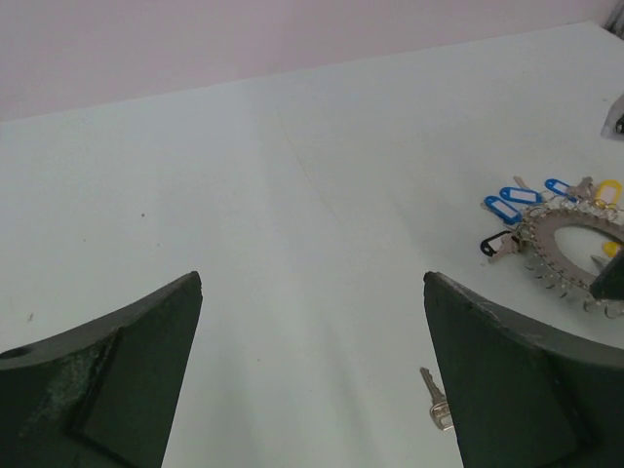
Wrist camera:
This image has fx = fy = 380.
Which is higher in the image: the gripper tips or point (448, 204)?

Point (448, 204).

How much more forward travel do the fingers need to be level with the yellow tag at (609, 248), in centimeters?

17.5

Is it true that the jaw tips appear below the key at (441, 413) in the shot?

No.

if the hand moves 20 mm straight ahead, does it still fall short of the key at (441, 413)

No.

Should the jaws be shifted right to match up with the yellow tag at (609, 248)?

Yes.

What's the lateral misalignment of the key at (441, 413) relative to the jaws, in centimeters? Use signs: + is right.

10.9

